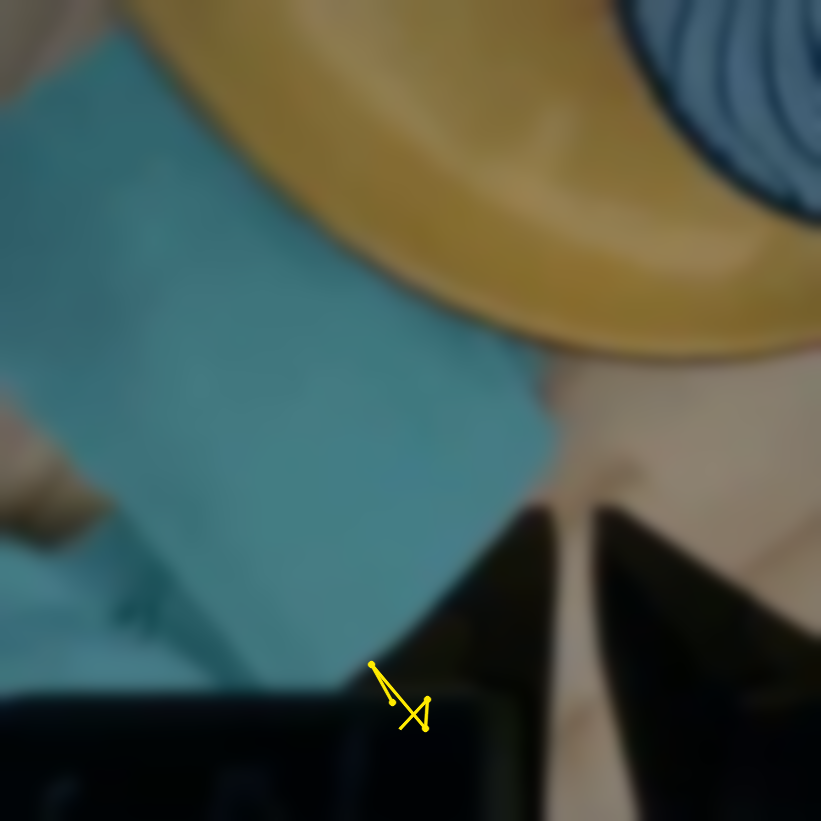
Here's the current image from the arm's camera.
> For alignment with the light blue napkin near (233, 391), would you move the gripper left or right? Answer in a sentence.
It's left for the light blue napkin near (233, 391).
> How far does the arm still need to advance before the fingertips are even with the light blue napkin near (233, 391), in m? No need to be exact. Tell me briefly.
0.06 meters forward.
